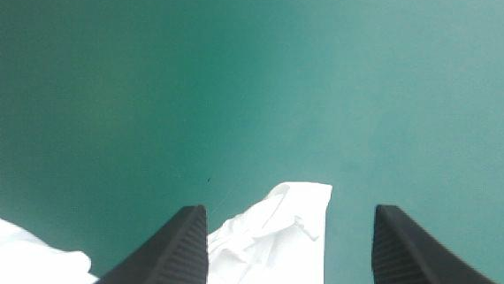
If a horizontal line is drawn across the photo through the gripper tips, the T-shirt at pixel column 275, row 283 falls below it.
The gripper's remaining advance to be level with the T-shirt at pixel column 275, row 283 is 0.147m.
